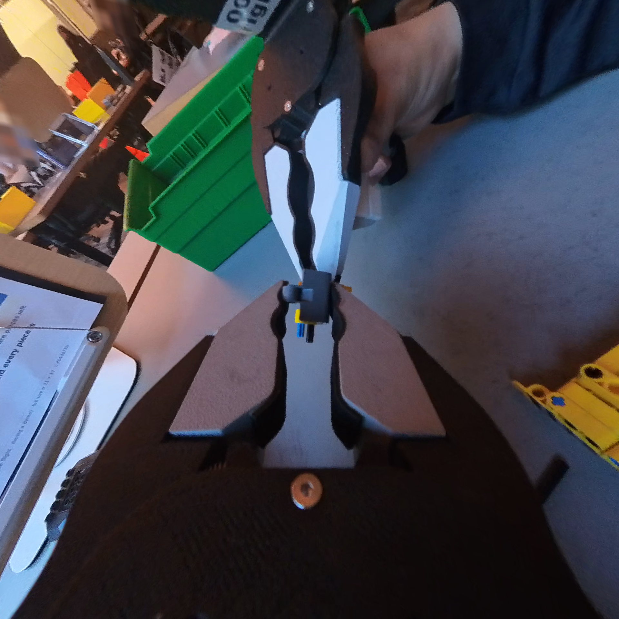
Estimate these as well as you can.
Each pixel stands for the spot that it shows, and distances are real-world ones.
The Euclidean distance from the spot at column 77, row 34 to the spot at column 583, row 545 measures 693 cm.
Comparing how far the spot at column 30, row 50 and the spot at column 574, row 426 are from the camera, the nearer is the spot at column 574, row 426.
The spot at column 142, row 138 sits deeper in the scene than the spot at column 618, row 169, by 158 cm.
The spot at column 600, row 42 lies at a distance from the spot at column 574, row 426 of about 25 cm.
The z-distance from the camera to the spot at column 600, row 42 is 18 cm.
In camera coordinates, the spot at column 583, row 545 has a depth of 11 cm.
